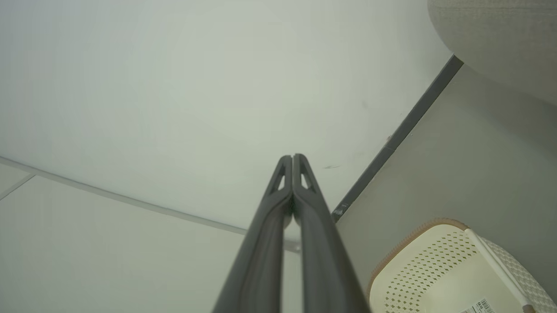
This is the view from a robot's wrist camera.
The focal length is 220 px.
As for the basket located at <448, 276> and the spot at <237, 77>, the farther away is the spot at <237, 77>.
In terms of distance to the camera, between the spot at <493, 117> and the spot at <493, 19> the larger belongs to the spot at <493, 117>.
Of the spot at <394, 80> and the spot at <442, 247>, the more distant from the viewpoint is the spot at <394, 80>.
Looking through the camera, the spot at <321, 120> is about 75.0cm away.
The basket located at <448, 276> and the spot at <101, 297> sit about 97.7cm from each other.
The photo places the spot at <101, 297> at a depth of 68.3cm.
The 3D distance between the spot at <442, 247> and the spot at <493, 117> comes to 33.5cm.
